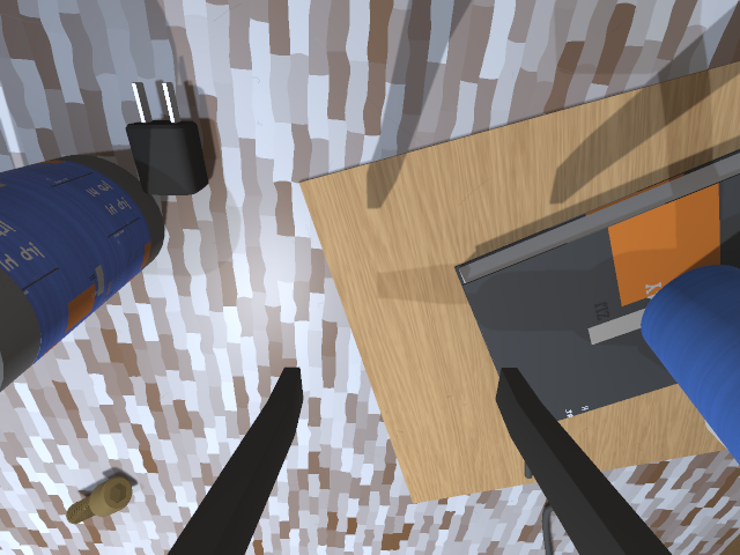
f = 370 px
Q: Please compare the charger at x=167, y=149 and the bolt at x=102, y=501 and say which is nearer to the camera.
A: The charger.
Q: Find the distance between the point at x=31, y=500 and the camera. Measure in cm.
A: 31.0 centimeters.
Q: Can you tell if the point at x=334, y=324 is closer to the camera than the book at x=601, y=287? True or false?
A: False.
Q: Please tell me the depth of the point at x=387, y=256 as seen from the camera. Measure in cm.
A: 20.8 centimeters.
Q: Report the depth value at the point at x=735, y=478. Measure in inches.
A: 12.3 inches.
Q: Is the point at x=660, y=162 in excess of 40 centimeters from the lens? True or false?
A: False.
